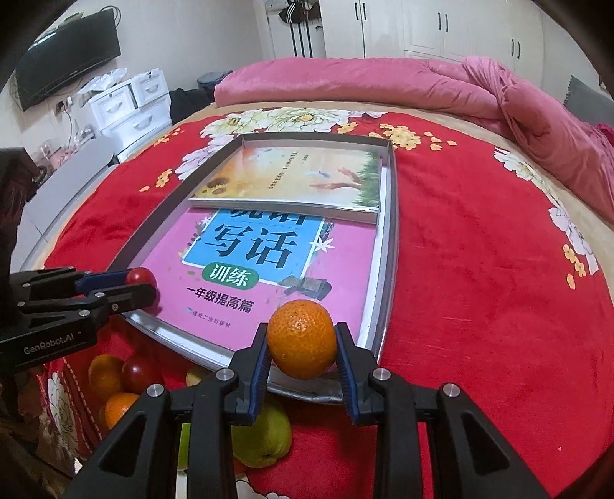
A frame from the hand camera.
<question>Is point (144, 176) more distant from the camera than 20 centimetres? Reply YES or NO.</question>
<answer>YES</answer>
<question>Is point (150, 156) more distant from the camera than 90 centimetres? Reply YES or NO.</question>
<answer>NO</answer>
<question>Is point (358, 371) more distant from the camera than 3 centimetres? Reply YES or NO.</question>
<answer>YES</answer>
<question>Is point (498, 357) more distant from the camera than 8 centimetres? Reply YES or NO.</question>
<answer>YES</answer>
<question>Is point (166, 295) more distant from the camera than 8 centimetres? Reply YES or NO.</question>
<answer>YES</answer>
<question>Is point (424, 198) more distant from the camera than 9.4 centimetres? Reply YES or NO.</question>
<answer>YES</answer>
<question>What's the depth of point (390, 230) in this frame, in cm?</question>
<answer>Close to 17.3 centimetres.</answer>
